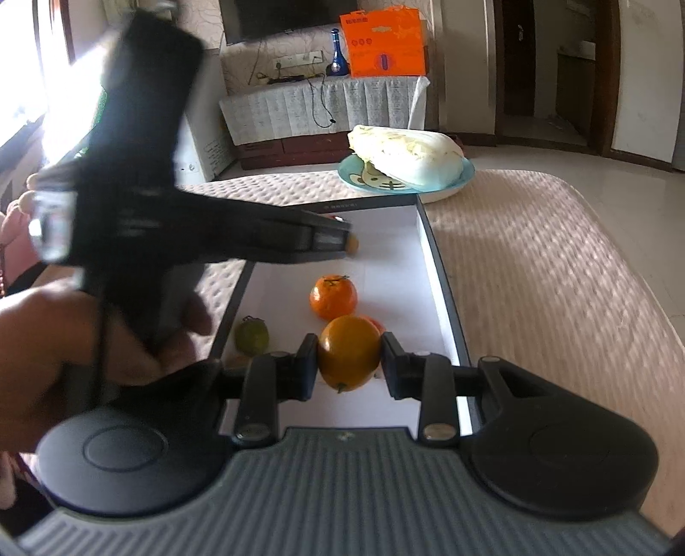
depth of point (208, 257) (centimeters): 9.9
depth to point (90, 327) (centimeters): 7.9
point (282, 99) depth (centimeters): 160.6
distance from camera to point (618, 227) (centimeters): 115.2
point (502, 202)/point (300, 61) farther from lens: point (300, 61)
direct distance point (282, 99)–point (90, 327) (centimeters): 181.9
camera depth of point (539, 68) (centimeters): 234.4
Euclidean point (208, 257)–point (502, 202) (centimeters): 40.8
